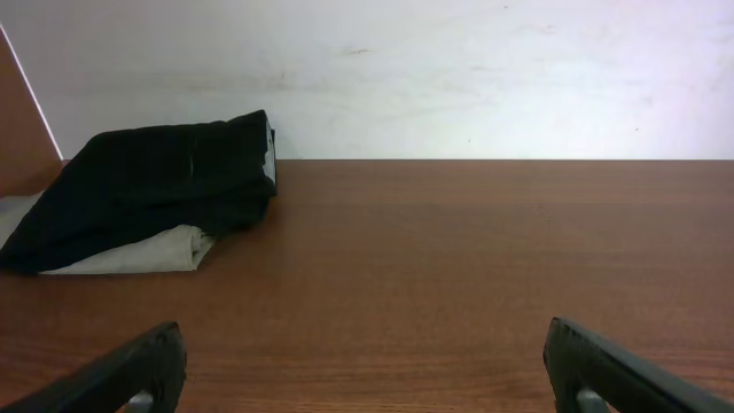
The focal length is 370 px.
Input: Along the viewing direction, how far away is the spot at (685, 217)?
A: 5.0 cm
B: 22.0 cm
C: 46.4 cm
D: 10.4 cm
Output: C
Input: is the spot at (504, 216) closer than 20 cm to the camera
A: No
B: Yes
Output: A
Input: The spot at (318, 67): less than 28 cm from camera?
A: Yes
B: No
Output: B
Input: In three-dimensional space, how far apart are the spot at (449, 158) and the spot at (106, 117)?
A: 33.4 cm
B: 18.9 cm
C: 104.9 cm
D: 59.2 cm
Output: D
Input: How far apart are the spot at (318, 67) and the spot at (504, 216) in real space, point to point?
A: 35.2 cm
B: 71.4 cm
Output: A
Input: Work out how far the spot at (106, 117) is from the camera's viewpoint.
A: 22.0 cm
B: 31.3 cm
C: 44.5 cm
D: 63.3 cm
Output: D
